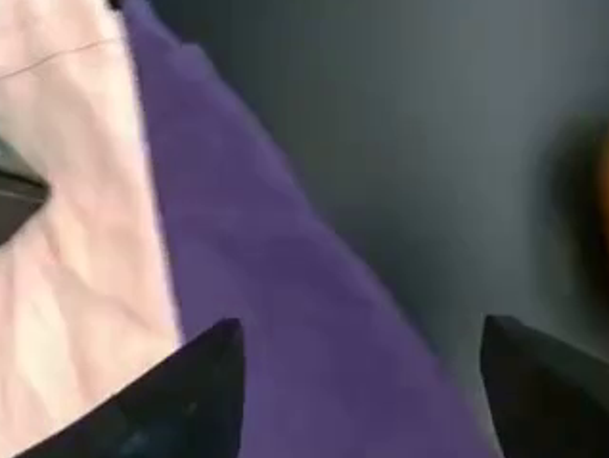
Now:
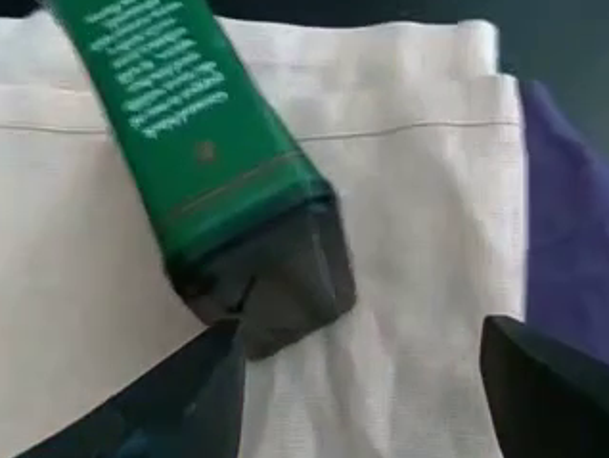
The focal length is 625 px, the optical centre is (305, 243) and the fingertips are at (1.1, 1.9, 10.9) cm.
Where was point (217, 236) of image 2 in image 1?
out of view
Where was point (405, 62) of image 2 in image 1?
[37, 3]
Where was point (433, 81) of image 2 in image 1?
[56, 16]
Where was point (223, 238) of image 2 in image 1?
out of view
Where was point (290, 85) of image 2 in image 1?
out of view
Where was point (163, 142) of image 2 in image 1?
out of view
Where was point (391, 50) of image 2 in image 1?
out of view
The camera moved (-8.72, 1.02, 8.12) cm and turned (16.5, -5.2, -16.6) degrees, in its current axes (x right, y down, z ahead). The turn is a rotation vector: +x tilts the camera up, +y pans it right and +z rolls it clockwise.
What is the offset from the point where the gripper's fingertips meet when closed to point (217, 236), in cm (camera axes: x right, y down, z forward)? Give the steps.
Same point in image 1: out of view, so can't triangulate
Depth by eye ≈ 10.7 cm
Right of the camera = (x - centre x) · depth / focal length = (217 - 305) · 10.7 / 625 = -1.5 cm
Down from the camera = (y - centre y) · depth / focal length = (236 - 243) · 10.7 / 625 = -0.1 cm
From the fingertips = (right, down, depth) - fingertips = (-1.5, -0.1, 10.7) - (1.1, 1.9, 10.9) = (-2.6, -2.0, -0.2) cm
Between the fingers? no
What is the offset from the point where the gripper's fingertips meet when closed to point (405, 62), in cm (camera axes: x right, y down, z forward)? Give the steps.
Same point in image 1: (37, 3)
Lens distortion: small
Without the rotation = (37, 3) rotated by (-16.5, 5.2, 16.6) degrees = (165, 145)
Parallax in x = 165 - 405 = -240 px
Pixels from centre = 165 - 305 = -140 px
Depth = (focal length · move right - pixels from centre · move ahead) / parallax = (625 · (-8.72) - (-140) · 8.12) / (-240) = (-5450 - (-1136.8)) / (-240) = -4313.2 / (-240) = 18.0 cm
Right of the camera = (x - centre x) · depth / focal length = (405 - 305) · 18.0 / 625 = 2.9 cm
Down from the camera = (y - centre y) · depth / focal length = (62 - 243) · 18.0 / 625 = -5.2 cm
From the fingertips = (right, down, depth) - fingertips = (2.9, -5.2, 18.0) - (1.1, 1.9, 10.9) = (1.8, -7.1, 7.1) cm
Between the fingers? no
